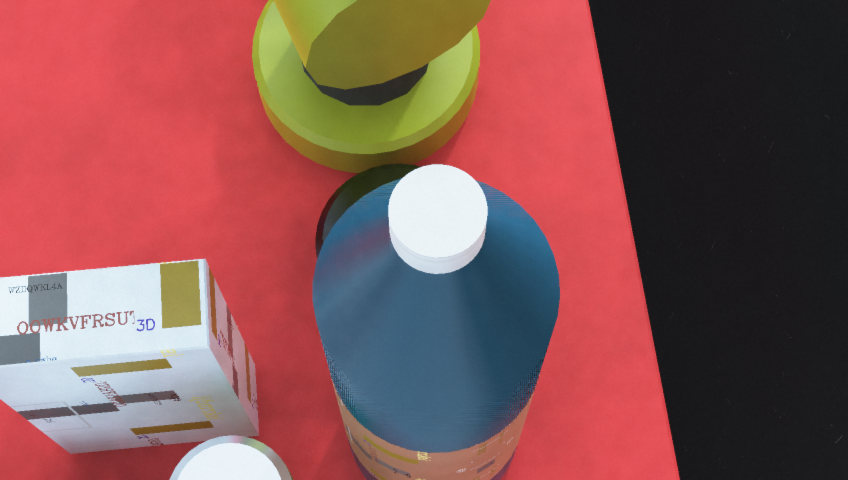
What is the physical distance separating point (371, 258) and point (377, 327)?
0.080 feet

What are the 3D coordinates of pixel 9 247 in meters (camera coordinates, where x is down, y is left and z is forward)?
(0.004, 0.222, 0.746)

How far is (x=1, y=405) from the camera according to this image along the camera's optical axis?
0.72 metres

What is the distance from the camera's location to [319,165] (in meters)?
0.76

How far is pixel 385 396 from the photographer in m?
0.48

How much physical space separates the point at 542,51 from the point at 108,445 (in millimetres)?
319

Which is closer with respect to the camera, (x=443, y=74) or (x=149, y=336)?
(x=149, y=336)

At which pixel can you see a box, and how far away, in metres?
[125, 357], 0.550 metres

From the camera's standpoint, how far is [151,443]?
70.3cm

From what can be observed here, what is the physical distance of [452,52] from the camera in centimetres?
74.5

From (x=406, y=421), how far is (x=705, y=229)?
24.80 inches

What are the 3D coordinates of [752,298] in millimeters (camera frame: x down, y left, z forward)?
(41, -230, 976)

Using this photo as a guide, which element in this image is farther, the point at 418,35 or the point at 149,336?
the point at 418,35

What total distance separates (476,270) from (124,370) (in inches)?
7.58

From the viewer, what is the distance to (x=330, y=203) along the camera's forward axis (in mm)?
718

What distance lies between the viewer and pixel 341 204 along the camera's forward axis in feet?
2.35

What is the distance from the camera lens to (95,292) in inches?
21.87

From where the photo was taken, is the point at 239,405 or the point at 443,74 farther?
the point at 443,74
